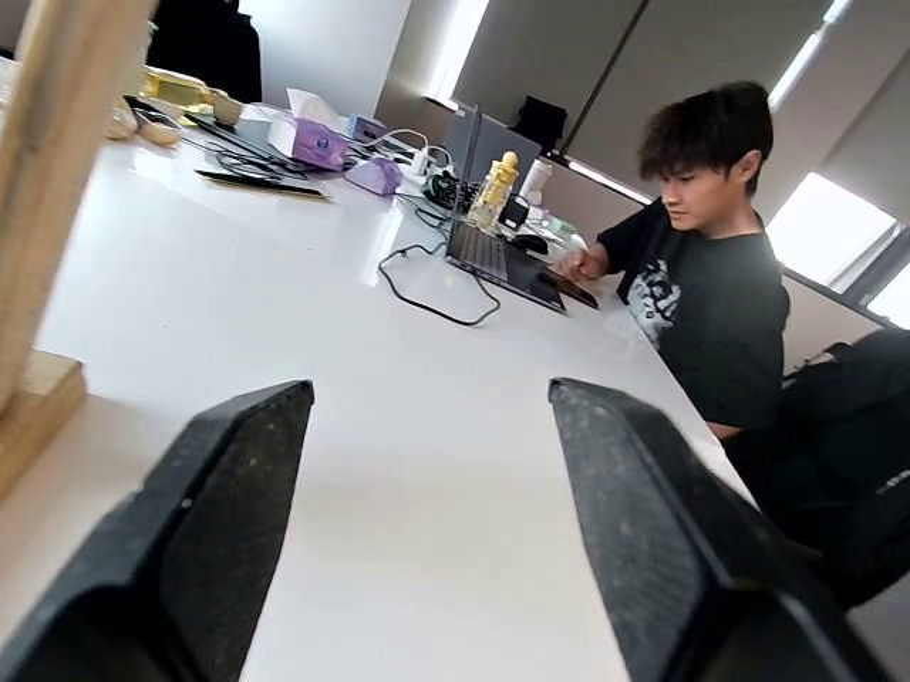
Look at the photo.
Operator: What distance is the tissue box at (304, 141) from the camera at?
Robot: Around 758 millimetres
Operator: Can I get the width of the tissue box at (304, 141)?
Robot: Around 66 millimetres
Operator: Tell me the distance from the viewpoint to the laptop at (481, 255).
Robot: Around 778 millimetres
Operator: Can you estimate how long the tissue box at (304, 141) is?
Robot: Around 138 millimetres
